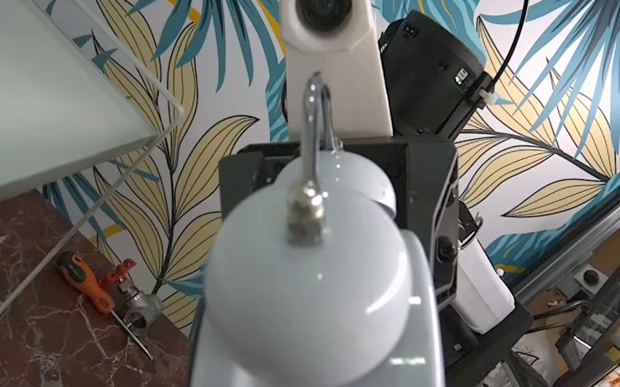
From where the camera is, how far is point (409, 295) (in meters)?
0.08

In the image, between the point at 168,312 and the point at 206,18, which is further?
the point at 168,312

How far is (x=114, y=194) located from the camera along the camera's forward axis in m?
0.76

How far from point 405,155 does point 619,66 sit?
717 mm

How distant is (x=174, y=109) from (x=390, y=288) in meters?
0.71

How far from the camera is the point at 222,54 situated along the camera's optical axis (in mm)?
706

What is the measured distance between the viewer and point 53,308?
0.58 metres

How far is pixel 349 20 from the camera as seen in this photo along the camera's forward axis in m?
0.17

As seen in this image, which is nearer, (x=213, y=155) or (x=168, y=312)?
(x=213, y=155)

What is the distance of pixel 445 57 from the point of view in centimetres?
24.9

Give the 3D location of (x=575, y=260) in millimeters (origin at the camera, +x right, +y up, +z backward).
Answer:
(463, -110, -758)

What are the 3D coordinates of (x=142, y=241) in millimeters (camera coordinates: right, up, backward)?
(-300, -81, -781)

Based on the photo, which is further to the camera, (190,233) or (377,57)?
(190,233)

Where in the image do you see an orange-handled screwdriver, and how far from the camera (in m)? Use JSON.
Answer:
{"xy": [87, 280], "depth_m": 0.624}

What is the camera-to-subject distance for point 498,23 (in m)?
0.69

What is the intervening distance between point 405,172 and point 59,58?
21.0cm

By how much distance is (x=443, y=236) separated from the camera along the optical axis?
0.18 m

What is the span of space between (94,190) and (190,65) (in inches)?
10.56
